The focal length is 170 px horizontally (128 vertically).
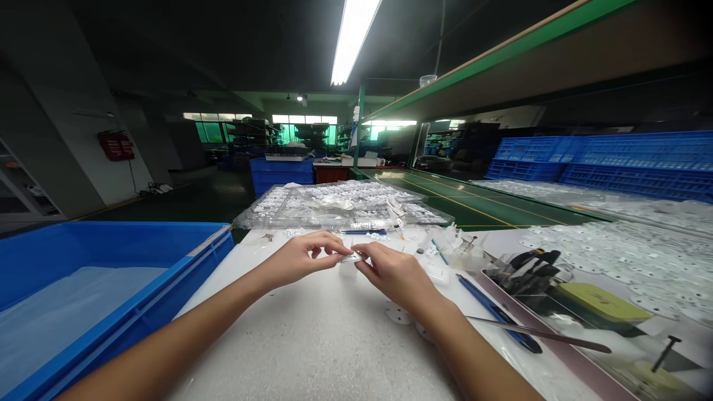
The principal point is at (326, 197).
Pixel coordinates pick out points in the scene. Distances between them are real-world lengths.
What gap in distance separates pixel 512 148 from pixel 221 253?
2.160 meters

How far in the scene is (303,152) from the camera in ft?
5.836

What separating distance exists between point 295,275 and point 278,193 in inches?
25.36

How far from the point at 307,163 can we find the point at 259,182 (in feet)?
2.094

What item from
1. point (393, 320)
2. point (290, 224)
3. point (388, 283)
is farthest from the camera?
point (290, 224)

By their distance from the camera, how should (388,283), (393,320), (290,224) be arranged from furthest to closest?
1. (290,224)
2. (393,320)
3. (388,283)

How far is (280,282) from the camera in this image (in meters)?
0.206

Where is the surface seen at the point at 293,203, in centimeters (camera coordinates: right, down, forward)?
(-12.7, 3.0, 68.1)

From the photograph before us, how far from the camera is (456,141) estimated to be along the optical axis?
19.910 ft

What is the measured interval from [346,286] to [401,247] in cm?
19.3

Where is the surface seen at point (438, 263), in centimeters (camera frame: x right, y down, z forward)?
(24.1, 18.6, 37.5)

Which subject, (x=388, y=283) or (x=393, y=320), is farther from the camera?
(x=393, y=320)

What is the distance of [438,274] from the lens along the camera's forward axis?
0.320 metres

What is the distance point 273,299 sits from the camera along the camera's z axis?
0.280 m

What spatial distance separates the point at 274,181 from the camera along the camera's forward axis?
2.011m

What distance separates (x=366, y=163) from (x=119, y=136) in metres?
2.833

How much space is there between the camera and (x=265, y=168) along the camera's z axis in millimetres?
1882

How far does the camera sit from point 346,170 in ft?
7.061

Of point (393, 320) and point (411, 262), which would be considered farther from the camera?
point (393, 320)

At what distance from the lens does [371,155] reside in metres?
2.047

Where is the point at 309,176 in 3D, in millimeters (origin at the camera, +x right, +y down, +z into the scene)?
(-198, -328, 2025)

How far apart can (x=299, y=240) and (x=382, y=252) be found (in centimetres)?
11.2

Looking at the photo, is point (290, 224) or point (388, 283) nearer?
point (388, 283)
